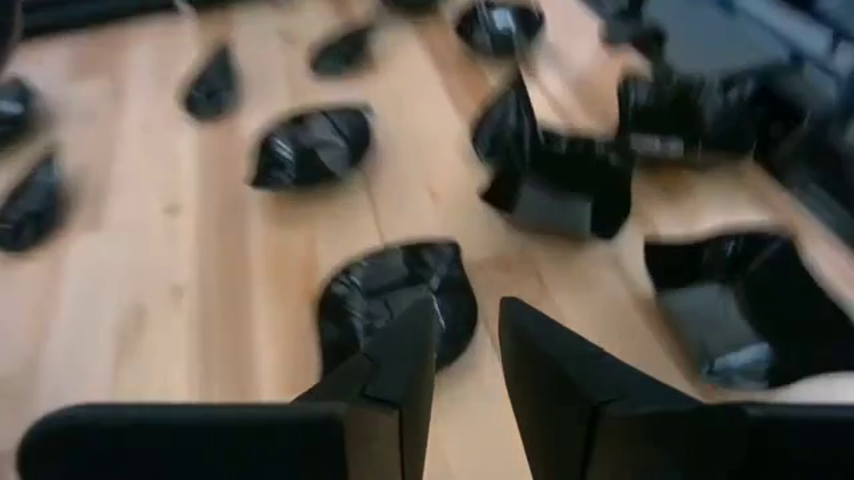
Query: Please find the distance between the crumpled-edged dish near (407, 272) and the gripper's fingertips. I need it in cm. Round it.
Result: Around 14 centimetres, I'd say.
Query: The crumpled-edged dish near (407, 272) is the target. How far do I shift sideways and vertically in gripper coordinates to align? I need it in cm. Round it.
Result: It's 2 centimetres left and 4 centimetres down in the gripper's frame.
